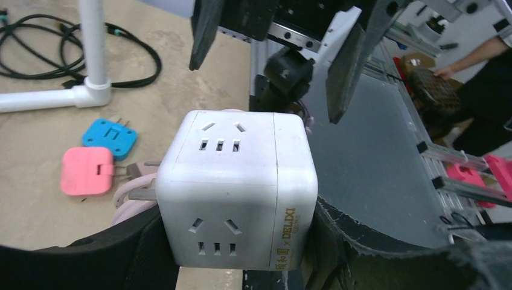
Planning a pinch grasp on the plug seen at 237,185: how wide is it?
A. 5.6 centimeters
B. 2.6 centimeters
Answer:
A.
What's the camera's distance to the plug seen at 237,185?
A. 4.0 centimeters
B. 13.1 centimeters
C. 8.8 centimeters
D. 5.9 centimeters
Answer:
C.
